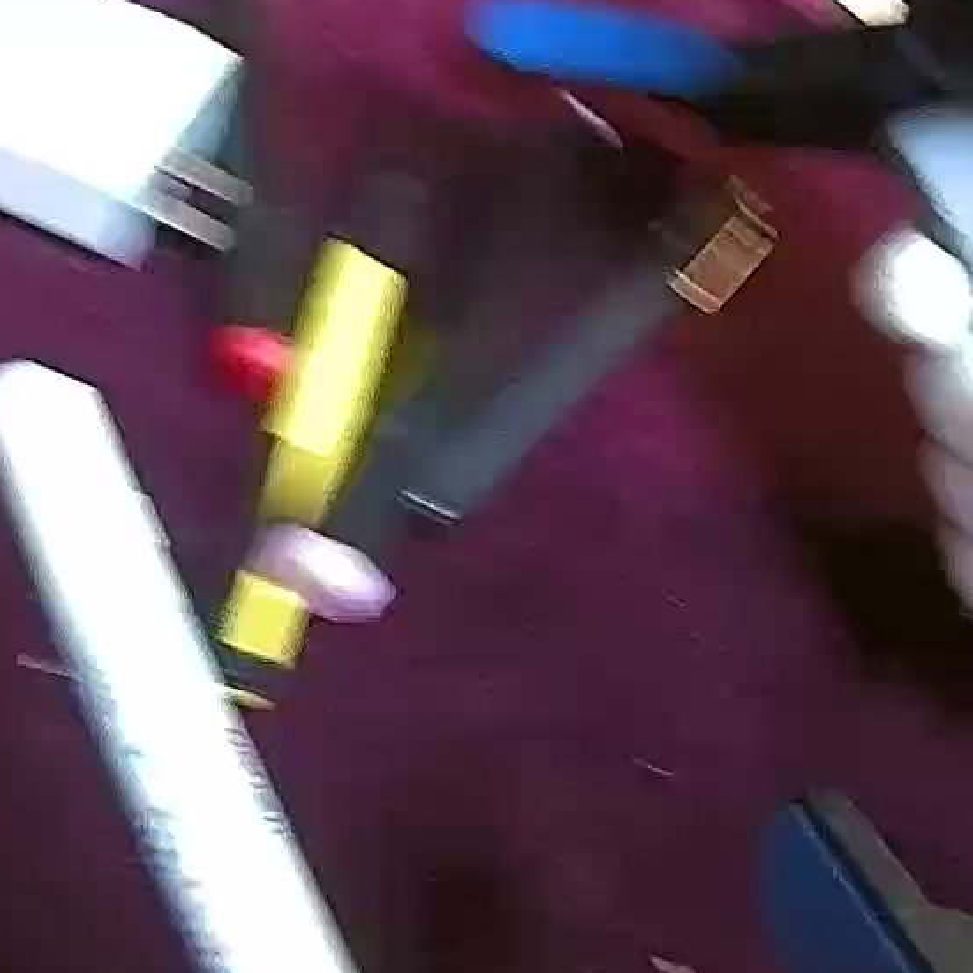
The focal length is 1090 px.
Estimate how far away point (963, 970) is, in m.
0.07
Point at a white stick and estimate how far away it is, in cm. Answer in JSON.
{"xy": [258, 929], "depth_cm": 15.1}
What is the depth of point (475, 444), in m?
0.20
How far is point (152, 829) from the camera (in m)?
0.15
